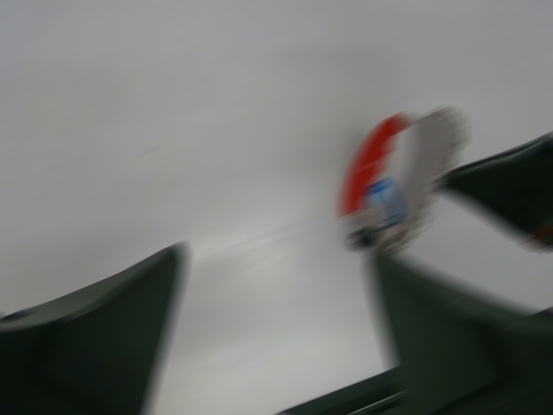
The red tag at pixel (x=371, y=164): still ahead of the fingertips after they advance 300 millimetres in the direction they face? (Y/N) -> N
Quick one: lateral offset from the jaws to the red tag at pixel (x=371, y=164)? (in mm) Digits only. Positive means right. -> 101
